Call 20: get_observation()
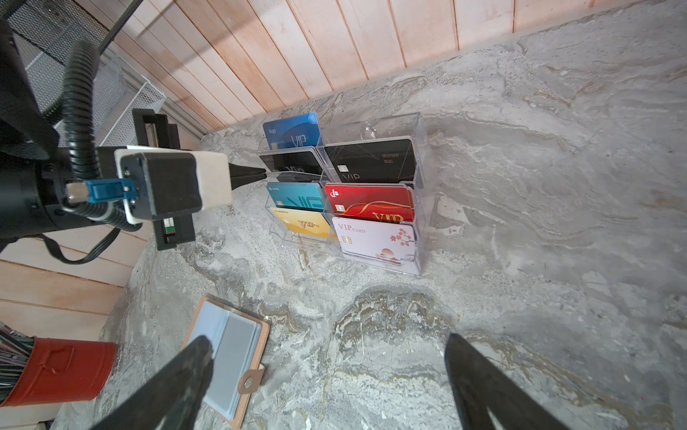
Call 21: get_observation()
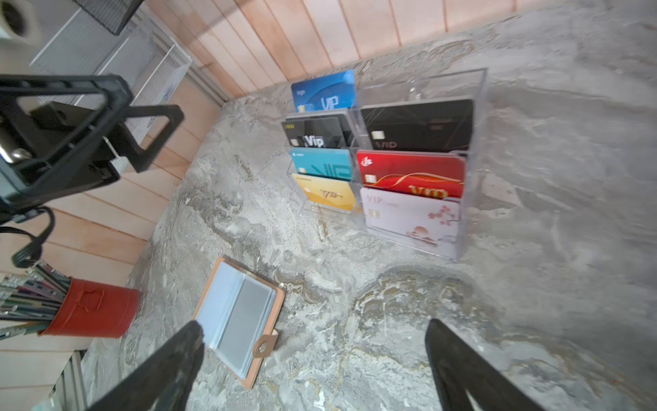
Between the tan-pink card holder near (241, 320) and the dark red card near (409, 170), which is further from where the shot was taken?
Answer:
tan-pink card holder
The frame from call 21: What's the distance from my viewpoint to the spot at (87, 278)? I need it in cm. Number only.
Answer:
57.0
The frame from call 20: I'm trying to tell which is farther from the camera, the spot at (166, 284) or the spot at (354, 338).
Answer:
spot at (166, 284)
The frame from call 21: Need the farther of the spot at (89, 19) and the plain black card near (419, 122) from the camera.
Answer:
spot at (89, 19)
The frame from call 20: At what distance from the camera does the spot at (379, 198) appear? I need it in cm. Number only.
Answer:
21.5
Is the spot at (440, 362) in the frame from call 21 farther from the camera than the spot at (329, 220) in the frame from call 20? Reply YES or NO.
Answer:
NO
